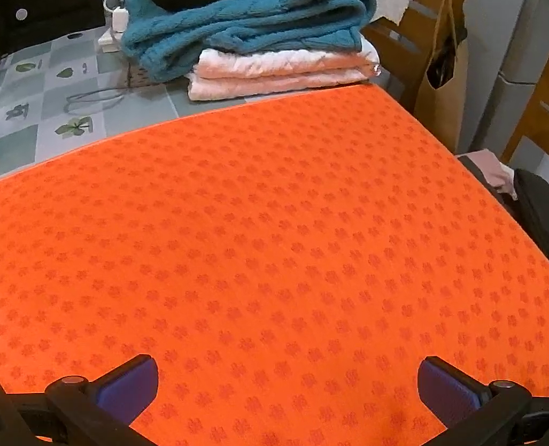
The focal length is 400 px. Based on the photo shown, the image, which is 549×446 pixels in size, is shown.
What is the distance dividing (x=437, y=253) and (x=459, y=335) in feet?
0.294

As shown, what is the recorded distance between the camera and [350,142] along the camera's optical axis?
48.2cm

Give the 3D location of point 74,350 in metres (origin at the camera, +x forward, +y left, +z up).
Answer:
(0.288, 0.166, -0.101)

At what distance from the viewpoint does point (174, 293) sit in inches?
13.01

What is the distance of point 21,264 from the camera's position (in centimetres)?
34.1

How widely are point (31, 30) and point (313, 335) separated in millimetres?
904

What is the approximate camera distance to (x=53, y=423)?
0.257 feet

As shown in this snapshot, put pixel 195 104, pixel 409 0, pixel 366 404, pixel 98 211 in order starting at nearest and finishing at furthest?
1. pixel 366 404
2. pixel 98 211
3. pixel 195 104
4. pixel 409 0

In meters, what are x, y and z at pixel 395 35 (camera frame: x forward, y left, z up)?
(1.065, -0.350, 0.568)

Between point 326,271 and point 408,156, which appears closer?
point 326,271

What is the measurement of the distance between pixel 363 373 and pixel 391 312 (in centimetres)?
6.2

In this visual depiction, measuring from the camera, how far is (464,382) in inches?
3.97

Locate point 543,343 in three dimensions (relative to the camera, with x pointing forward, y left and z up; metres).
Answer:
(0.302, -0.253, -0.107)

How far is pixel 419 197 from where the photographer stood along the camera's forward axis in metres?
0.423

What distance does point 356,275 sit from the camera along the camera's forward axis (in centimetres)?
34.8

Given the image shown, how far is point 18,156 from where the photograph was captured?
0.460 m

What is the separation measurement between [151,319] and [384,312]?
19.5 centimetres

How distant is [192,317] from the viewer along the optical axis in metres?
0.315

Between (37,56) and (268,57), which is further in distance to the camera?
(37,56)

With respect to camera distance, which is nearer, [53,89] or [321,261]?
[321,261]

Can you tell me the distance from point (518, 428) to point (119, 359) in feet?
0.938

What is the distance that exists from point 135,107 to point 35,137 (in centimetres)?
15.3

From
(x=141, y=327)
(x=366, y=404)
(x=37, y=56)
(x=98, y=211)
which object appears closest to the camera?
(x=366, y=404)
